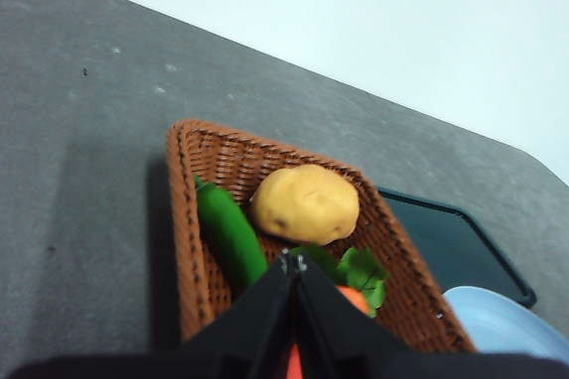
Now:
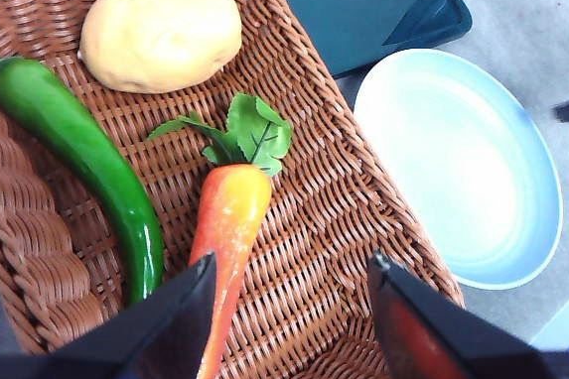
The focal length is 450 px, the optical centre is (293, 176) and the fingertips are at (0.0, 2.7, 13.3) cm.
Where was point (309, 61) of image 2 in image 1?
[405, 245]
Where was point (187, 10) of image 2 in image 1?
[330, 186]
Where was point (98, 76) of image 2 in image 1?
[258, 215]
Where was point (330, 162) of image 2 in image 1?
[417, 324]
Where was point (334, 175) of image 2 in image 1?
[420, 335]
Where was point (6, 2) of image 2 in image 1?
[218, 161]
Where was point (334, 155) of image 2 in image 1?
[421, 317]
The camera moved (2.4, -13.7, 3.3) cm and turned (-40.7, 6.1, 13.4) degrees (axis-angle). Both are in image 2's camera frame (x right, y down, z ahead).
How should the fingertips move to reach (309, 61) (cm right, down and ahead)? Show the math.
Match in image 1: (405, 245)
Lens distortion: small
With the camera's turn undone = (405, 245) rotated by (40.7, -6.1, -13.4) degrees = (341, -129)
Shift in y = -129 - 61 = -190 px
Pixels from centre = -129 - 176 = -305 px
Depth = (focal length × move down - pixels from centre × move ahead) / shift = (450 × (-13.7) - (-305) × 3.3) / (-190) = (-6165 - (-1006.5)) / (-190) = -5158.5 / (-190) = 27.1 cm
Right of the camera = (x - centre x) × depth / focal length = (309 - 293) × 27.1 / 450 = 1.0 cm
Down from the camera = (y - centre y) × depth / focal length = (61 - 176) × 27.1 / 450 = -6.9 cm
From the fingertips = (right, down, depth) - fingertips = (1.0, -6.9, 27.1) - (0.0, 2.7, 13.3) = (1.0, -9.6, 13.8) cm
If I closed now, would that point be between the fingertips? no
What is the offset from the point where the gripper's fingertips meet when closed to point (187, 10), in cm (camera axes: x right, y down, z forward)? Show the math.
Match in image 1: (330, 186)
Lens distortion: small
With the camera's turn undone = (330, 186) rotated by (40.7, -6.1, -13.4) degrees = (239, -196)
Shift in y = -196 - 10 = -206 px
Pixels from centre = -196 - 176 = -372 px
Depth = (focal length × move down - pixels from centre × move ahead) / shift = (450 × (-13.7) - (-372) × 3.3) / (-206) = (-6165 - (-1227.6)) / (-206) = -4937.4 / (-206) = 24.0 cm
Right of the camera = (x - centre x) × depth / focal length = (187 - 293) × 24.0 / 450 = -5.7 cm
Down from the camera = (y - centre y) × depth / focal length = (10 - 176) × 24.0 / 450 = -8.9 cm
From the fingertips = (right, down, depth) - fingertips = (-5.7, -8.9, 24.0) - (0.0, 2.7, 13.3) = (-5.7, -11.6, 10.7) cm
If I closed now, would that point be between the fingertips? no
